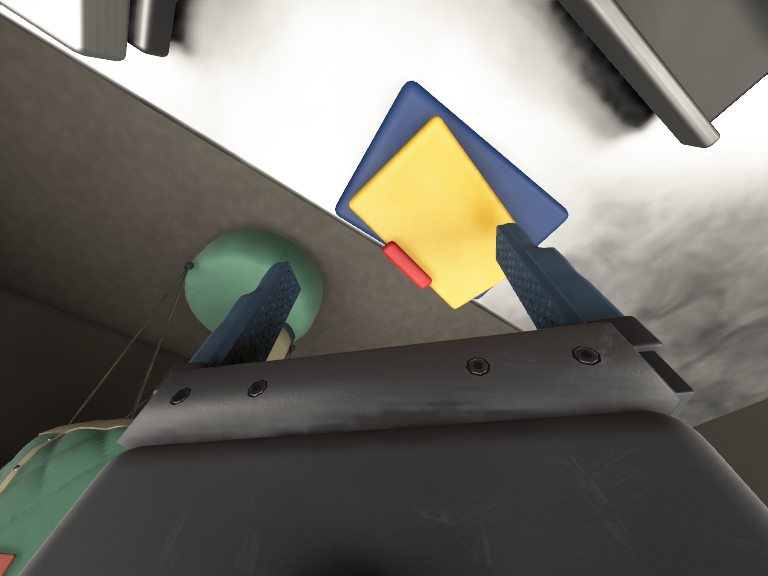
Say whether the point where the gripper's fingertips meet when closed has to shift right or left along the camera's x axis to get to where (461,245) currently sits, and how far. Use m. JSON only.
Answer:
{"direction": "right", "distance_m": 0.043}

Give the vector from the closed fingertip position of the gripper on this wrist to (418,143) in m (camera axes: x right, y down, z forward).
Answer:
(0.014, -0.055, -0.016)

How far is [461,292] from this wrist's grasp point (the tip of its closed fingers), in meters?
0.063

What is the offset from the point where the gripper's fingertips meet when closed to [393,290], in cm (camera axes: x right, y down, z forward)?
(4.1, 2.7, 114.6)

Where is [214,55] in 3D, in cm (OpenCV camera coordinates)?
(-9.9, -13.5, 16.2)

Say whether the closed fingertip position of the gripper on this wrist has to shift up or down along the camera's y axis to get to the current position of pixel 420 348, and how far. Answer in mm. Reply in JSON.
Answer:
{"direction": "down", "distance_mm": 29}

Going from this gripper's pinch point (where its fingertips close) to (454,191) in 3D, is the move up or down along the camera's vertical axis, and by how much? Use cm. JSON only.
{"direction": "up", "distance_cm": 3.6}

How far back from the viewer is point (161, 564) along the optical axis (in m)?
0.041

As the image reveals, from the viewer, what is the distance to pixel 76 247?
123.4cm

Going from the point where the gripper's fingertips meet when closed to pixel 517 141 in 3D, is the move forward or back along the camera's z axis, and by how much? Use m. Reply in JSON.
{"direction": "forward", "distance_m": 0.029}

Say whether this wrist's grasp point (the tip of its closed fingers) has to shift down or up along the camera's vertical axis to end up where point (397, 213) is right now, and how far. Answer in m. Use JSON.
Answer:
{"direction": "up", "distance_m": 0.027}

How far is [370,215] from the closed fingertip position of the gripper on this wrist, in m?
0.029

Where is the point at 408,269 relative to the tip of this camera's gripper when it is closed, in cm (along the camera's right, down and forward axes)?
(1.2, 0.4, 2.1)

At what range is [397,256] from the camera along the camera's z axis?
0.168 m

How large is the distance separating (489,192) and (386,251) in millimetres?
65

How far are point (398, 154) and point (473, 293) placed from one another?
0.329 feet

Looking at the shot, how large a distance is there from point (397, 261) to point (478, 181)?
0.203 feet

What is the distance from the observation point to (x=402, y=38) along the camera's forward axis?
15.4 centimetres

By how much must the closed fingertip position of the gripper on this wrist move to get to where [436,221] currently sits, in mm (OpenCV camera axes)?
(27, -23, 7)

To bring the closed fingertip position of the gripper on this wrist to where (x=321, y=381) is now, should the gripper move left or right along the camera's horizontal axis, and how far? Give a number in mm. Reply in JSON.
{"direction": "left", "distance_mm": 18}
